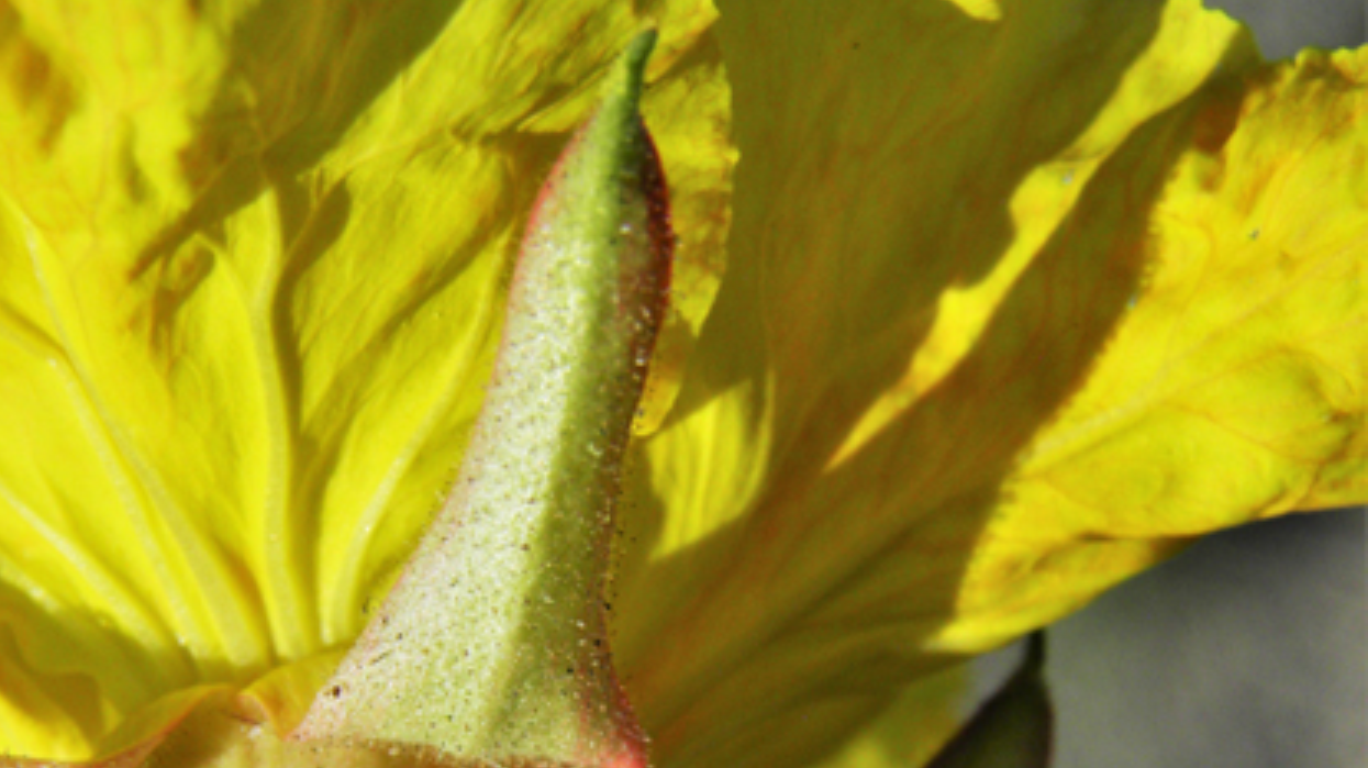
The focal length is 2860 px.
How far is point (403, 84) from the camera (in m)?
0.052
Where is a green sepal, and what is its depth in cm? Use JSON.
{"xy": [532, 489], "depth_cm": 5.1}
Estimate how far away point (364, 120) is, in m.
0.052
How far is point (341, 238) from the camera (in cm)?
5.5
